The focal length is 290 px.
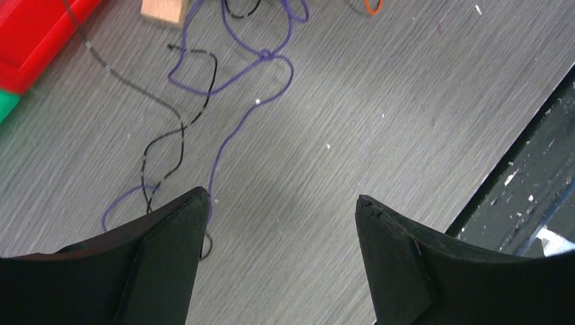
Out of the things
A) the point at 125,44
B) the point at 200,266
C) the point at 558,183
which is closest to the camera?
the point at 125,44

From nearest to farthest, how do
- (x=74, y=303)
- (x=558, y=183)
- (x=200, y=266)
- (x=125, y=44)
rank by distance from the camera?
(x=74, y=303)
(x=125, y=44)
(x=200, y=266)
(x=558, y=183)

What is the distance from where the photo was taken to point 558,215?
0.837 feet

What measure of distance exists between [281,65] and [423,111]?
118 mm

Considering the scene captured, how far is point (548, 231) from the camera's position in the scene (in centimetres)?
25.6

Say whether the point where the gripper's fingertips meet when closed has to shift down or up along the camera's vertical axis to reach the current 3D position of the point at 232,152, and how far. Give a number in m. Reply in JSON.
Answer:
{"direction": "up", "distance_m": 0.026}

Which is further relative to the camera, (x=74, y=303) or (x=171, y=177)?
(x=171, y=177)

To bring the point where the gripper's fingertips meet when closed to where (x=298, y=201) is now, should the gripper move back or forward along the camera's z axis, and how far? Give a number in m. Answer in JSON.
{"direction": "forward", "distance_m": 0.080}

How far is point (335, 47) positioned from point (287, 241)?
0.154 m

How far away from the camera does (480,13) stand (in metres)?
0.227

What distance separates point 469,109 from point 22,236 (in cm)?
35.4

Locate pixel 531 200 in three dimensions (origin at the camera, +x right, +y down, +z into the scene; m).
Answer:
(0.212, 0.032, 0.251)

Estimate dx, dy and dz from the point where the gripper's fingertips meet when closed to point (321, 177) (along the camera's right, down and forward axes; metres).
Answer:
(0.030, -0.007, 0.080)

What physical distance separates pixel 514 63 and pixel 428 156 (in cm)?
10.4

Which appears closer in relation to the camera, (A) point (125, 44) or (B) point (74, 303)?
(B) point (74, 303)

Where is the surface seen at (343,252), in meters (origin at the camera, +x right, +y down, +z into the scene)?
(0.046, 0.073, 0.240)

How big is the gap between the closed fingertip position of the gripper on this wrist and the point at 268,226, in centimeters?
8.7

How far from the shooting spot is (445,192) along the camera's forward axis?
243 millimetres

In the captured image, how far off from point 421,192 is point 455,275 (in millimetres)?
194

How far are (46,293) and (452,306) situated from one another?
0.081m

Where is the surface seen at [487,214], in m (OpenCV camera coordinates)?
(0.172, 0.044, 0.249)

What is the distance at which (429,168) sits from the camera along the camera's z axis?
9.40 inches

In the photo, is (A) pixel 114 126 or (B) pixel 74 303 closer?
(B) pixel 74 303

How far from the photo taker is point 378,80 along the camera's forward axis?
225 mm

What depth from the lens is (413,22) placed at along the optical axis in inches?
8.74

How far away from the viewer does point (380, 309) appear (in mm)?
111

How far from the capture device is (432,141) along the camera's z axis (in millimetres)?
236
